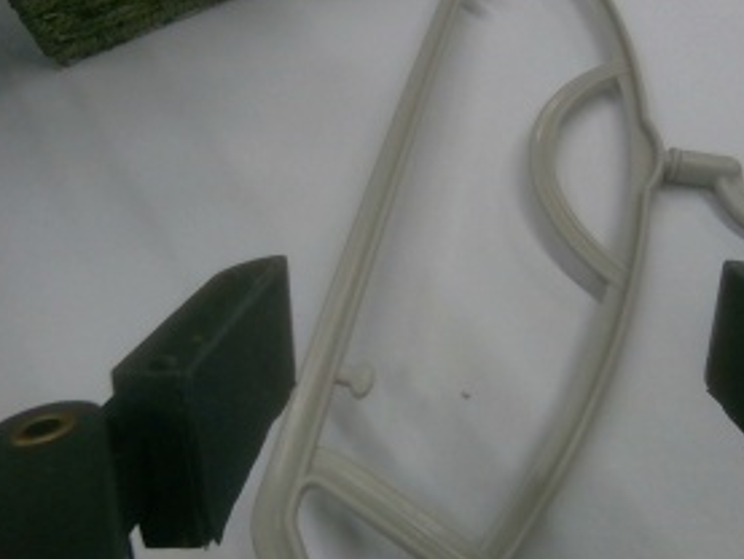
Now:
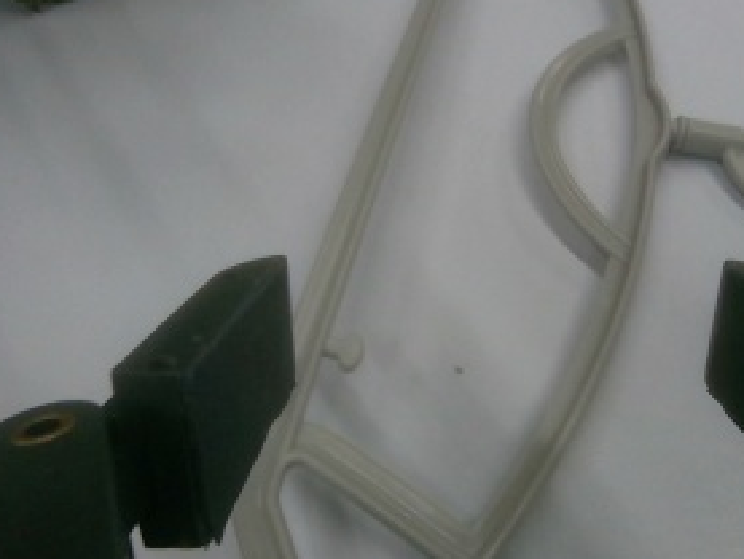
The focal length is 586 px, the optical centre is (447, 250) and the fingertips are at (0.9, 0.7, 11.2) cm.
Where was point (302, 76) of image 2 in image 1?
[314, 118]
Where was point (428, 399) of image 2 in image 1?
[437, 423]
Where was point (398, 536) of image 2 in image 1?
[411, 555]
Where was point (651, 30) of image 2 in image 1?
[644, 67]
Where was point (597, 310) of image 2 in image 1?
[597, 335]
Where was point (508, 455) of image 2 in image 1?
[514, 476]
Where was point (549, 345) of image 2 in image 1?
[551, 370]
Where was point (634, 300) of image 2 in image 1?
[633, 325]
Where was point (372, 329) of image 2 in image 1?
[382, 357]
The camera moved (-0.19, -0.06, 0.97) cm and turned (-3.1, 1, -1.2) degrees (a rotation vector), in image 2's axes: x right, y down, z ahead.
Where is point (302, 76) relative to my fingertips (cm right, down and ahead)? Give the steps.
In image 1: (314, 118)
Lens distortion: small
With the camera's turn undone = (314, 118) rotated by (3.1, -1, 1.2) degrees = (304, 81)
Shift in y = 81 − 76 = 5 px, too small to triangulate
Depth by eye ≈ 24.6 cm
Right of the camera = (x − centre x) × depth ÷ focal length = (302 − 447) × 24.6 ÷ 586 = -6.1 cm
Down from the camera = (y − centre y) × depth ÷ focal length = (76 − 250) × 24.6 ÷ 586 = -7.3 cm
From the fingertips = (right, down, depth) − fingertips = (-6.1, -7.3, 24.6) − (0.9, 0.7, 11.2) = (-7.0, -8.0, 13.4) cm
If I closed now, would that point be between the fingertips? no
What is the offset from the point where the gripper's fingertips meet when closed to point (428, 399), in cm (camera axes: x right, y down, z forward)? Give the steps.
In image 1: (437, 423)
Lens distortion: small
With the camera's turn undone = (437, 423) rotated by (3.1, -1, 1.2) degrees = (424, 389)
Shift in y = 389 − 399 = -10 px
Pixels from centre = 389 − 250 = 139 px
Depth = (focal length × move down − pixels from centre × move ahead) ÷ shift = (586 × (-0.06) − 139 × 0.97) ÷ (-10) = (-35.16 − 134.83) ÷ (-10) = -169.99 ÷ (-10) = 17.0 cm
Right of the camera = (x − centre x) × depth ÷ focal length = (428 − 447) × 17.0 ÷ 586 = -0.6 cm
Down from the camera = (y − centre y) × depth ÷ focal length = (399 − 250) × 17.0 ÷ 586 = 4.3 cm
From the fingertips = (right, down, depth) − fingertips = (-0.6, 4.3, 17.0) − (0.9, 0.7, 11.2) = (-1.5, 3.6, 5.8) cm
If I closed now, would that point be between the fingertips? no
